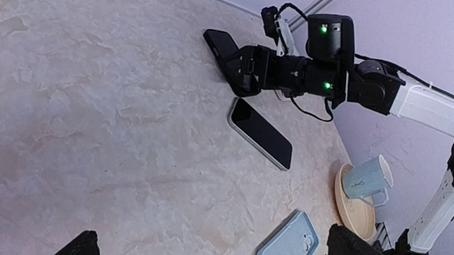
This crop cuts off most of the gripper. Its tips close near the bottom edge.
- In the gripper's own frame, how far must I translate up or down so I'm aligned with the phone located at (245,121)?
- 12.2 cm down.
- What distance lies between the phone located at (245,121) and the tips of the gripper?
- 36.2 cm.
